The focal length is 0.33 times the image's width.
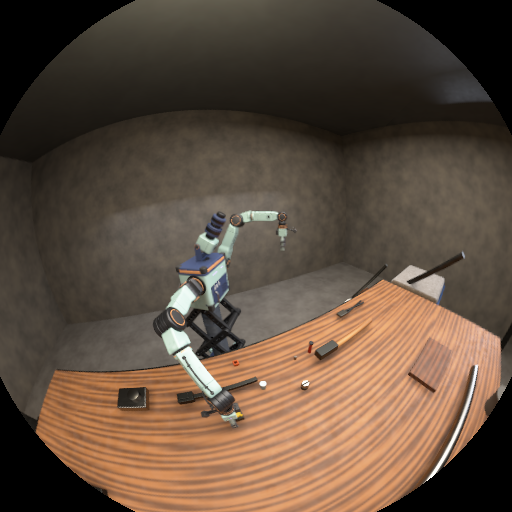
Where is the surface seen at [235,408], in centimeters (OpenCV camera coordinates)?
(-7.3, 54.4, 43.3)

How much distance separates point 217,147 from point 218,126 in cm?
39.4

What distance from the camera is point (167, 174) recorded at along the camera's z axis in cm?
209.2

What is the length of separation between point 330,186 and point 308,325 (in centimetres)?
331.6

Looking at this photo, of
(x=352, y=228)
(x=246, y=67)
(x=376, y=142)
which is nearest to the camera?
(x=246, y=67)

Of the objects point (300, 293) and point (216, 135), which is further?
point (300, 293)

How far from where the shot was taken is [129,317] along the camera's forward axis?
2321 millimetres

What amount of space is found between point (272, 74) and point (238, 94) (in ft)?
2.10

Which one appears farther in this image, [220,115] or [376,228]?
[376,228]

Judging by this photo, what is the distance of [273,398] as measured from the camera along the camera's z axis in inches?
23.02

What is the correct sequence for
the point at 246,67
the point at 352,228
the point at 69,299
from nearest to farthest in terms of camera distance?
the point at 246,67 → the point at 69,299 → the point at 352,228

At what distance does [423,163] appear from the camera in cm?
162.8

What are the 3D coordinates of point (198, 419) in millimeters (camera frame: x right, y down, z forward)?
(-251, 713, 468)

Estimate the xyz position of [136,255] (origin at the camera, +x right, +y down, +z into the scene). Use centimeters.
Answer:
(-186.6, -0.8, 221.0)

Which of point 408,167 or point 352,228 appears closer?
point 408,167

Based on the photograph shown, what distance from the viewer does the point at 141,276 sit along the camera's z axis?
232.0cm

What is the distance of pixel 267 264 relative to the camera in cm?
320.9

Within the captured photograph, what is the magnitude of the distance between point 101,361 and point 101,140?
3250 millimetres

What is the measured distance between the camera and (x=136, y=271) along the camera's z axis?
2265 millimetres

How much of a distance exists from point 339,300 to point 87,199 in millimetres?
4455

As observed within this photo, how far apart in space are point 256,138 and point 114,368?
4.05 m

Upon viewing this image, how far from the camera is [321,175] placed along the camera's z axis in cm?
316.5

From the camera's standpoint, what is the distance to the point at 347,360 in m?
0.72
